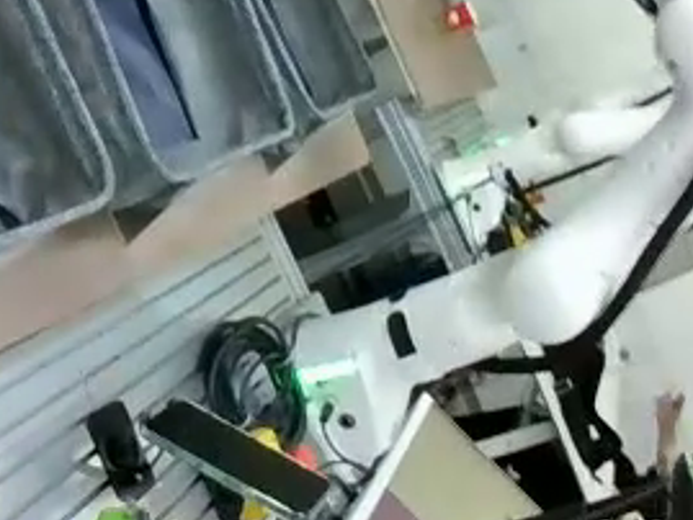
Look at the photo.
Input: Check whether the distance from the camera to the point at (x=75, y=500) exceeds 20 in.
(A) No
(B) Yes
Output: (B) Yes
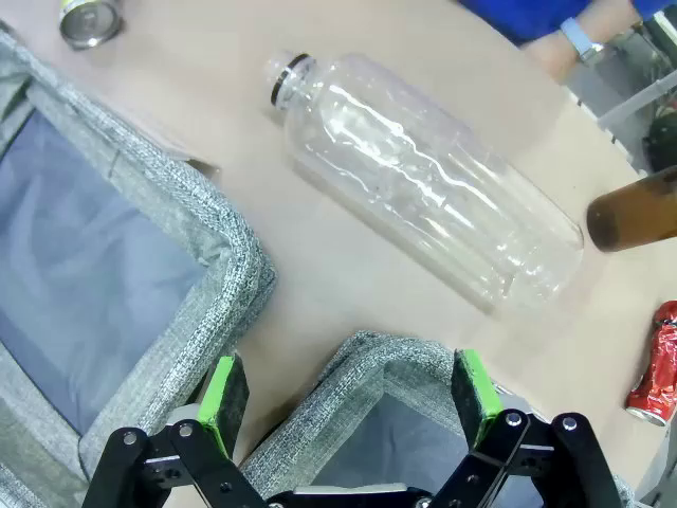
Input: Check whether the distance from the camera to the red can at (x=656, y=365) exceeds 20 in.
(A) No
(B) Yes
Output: (A) No
